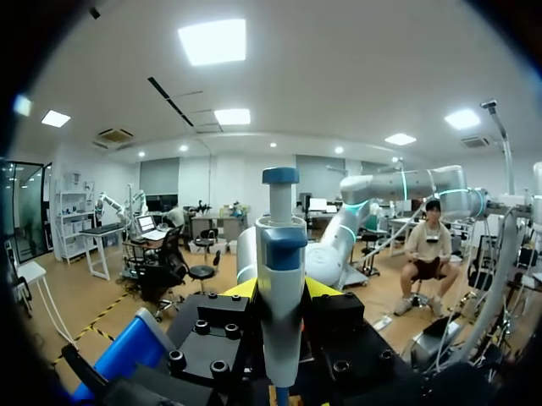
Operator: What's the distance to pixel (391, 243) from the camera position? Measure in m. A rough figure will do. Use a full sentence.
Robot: In this image, the depth of pixel (391, 243) is roughly 3.22 m.
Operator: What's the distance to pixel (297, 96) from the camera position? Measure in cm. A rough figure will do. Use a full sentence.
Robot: The estimated depth of pixel (297, 96) from the camera is 221 cm.
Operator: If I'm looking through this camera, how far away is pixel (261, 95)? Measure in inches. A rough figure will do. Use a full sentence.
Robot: Looking through the camera, pixel (261, 95) is about 85 in away.
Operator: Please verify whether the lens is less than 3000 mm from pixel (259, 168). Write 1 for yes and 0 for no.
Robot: 0
